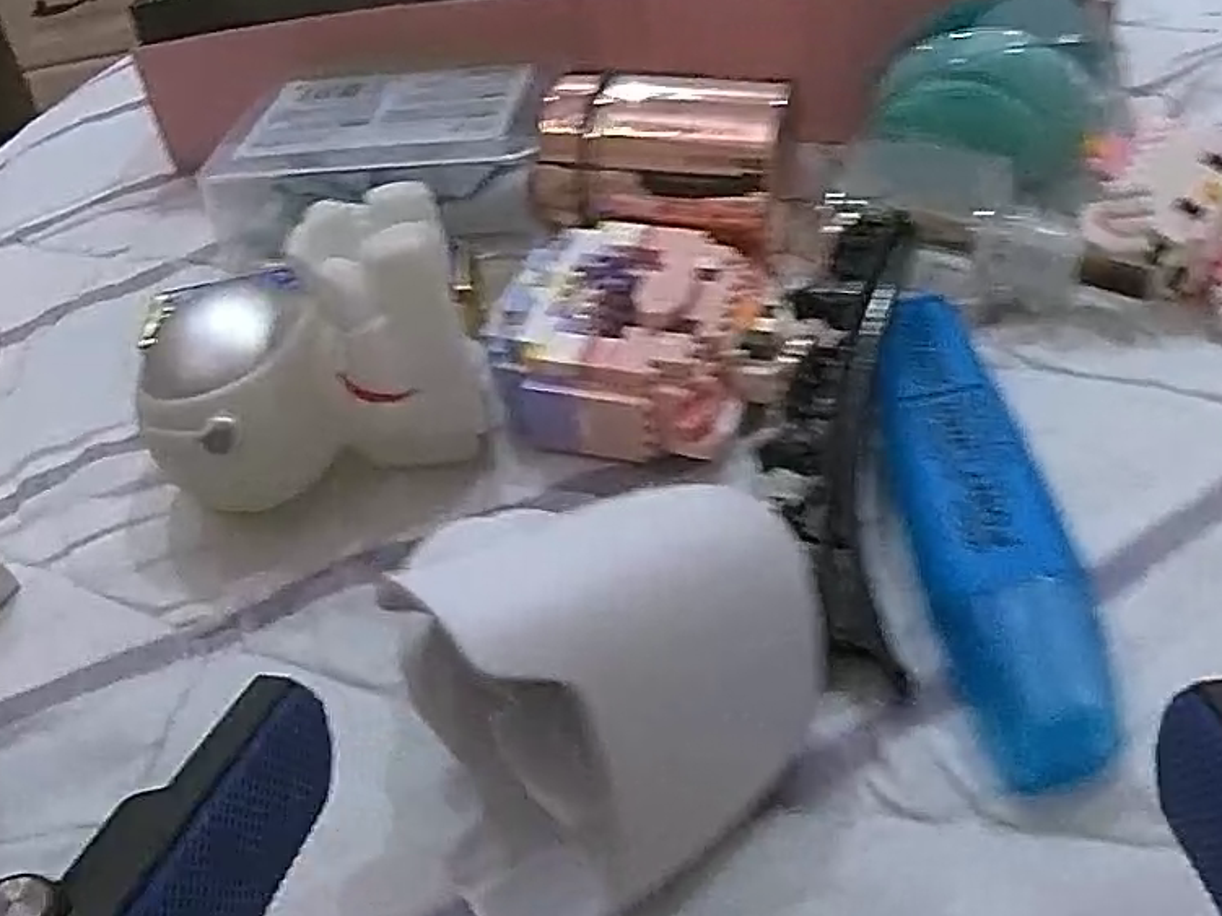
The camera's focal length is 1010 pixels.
how wide is the blue marker, more than 4 centimetres?
A: No B: Yes
Answer:
A
what depth is the blue marker at
A: 21.6 centimetres B: 14.6 centimetres
Answer:
B
